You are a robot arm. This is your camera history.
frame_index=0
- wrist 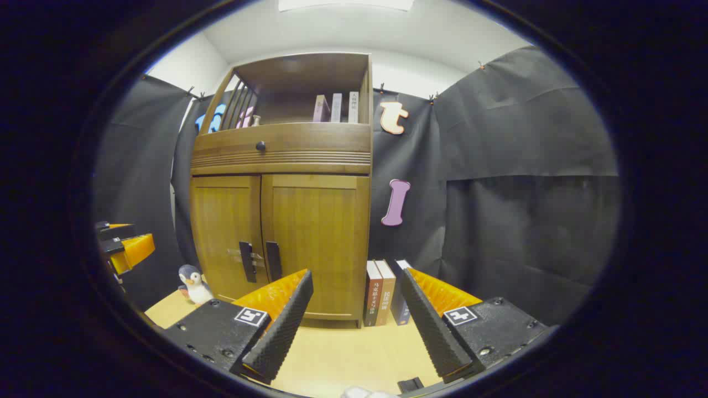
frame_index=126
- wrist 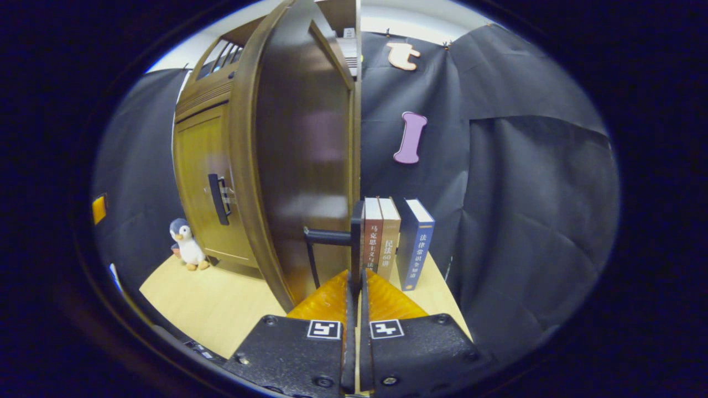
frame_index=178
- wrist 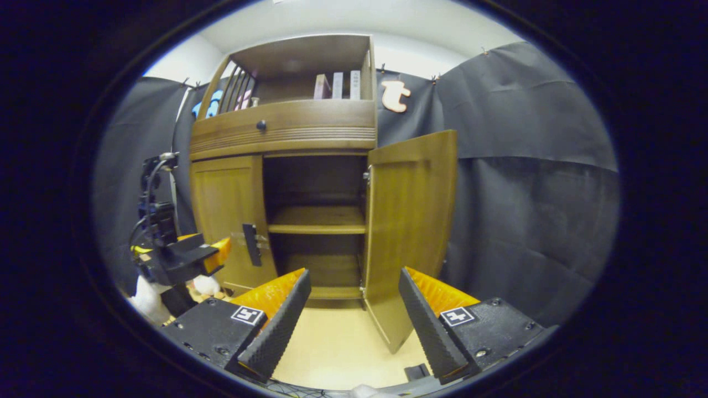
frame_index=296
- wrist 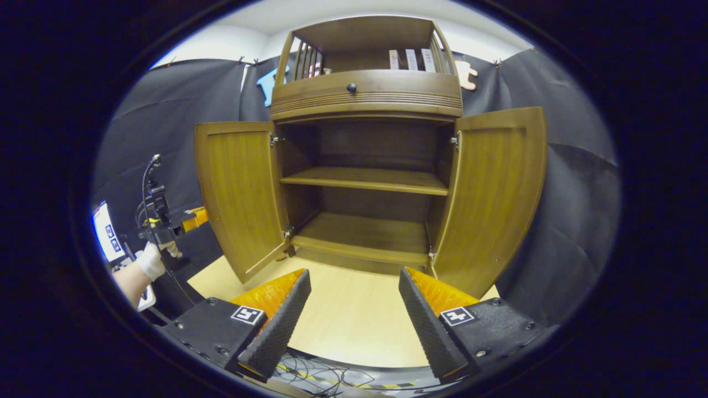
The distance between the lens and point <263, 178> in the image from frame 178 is 39.4 cm.
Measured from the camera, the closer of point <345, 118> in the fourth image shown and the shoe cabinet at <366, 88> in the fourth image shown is the shoe cabinet at <366, 88> in the fourth image shown.
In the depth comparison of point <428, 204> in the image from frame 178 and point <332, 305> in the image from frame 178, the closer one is point <428, 204> in the image from frame 178.
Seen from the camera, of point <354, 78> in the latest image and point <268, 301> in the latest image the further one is point <354, 78> in the latest image.
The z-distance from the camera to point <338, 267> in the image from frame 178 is 69.6 cm.
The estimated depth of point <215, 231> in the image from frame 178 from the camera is 40.6 cm.
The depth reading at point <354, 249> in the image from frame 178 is 81.9 cm.
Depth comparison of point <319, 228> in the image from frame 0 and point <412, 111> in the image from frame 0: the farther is point <412, 111> in the image from frame 0.
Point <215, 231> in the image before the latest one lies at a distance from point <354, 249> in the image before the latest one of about 61.2 cm.
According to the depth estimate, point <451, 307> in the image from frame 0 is 7.8 cm from the camera.
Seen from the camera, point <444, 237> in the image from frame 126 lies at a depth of 96.3 cm.
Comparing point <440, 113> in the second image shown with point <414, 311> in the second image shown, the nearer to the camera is point <414, 311> in the second image shown.
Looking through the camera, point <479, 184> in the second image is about 71.4 cm away.
